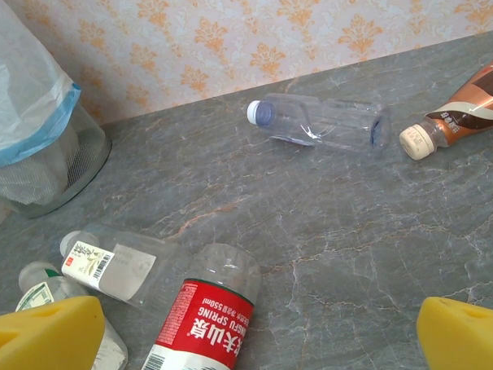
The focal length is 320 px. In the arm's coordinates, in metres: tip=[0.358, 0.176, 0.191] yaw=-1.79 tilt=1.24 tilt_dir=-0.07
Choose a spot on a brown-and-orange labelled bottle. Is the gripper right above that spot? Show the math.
Brown-and-orange labelled bottle: at (482, 104)
Spot straight below the gripper: below the image
Gap right in the image: about 0.156 m
Gap up in the image: about 0.205 m
Image right, in the arm's axes = (cos(yaw), sin(yaw)) = (cos(-1.79), sin(-1.79)) = (-0.217, -0.976)
Image up, in the arm's axes = (-sin(yaw), cos(yaw)) = (0.976, -0.217)
Move = gap right * image right + gap up * image up = 0.156 * (-0.217, -0.976) + 0.205 * (0.976, -0.217) = (0.166, -0.197) m
New position = tip + move = (0.358, 0.176) + (0.166, -0.197) = (0.524, -0.021) m
Length of the move = sqrt(0.166^2 + (-0.197)^2) = 0.258 m
Lined up (within 0.02 m)? 0.258 >= 0.02, so no
